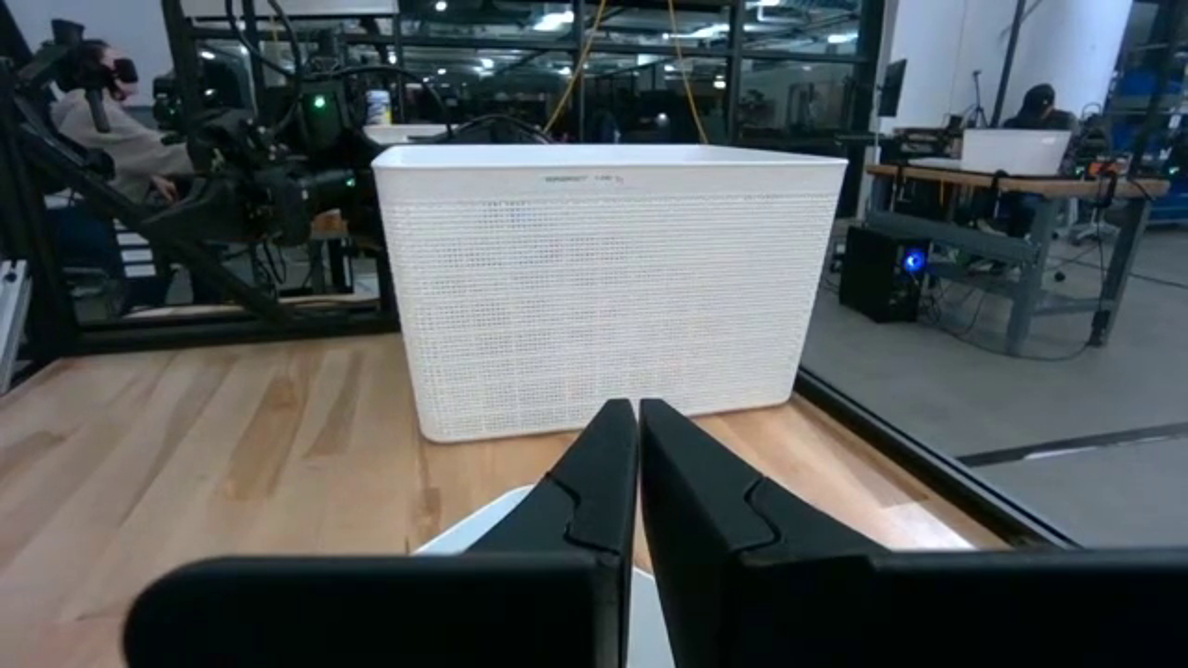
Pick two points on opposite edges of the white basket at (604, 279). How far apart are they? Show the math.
Actual size: about 33.6 cm
Edges: (398, 294), (815, 294)
Size in the image = 815 - 398 = 417 px
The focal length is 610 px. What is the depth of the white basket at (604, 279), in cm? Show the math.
Distance = focal length * actual size / size in the image = 610 * 33.6 / 417 = 49.2 cm
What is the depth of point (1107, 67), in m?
3.55
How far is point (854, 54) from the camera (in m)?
4.69
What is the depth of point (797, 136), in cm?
482.5
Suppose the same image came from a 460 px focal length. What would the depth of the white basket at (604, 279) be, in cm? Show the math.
Distance = focal length * actual size / size in the image = 460 * 33.6 / 417 = 37.1 cm
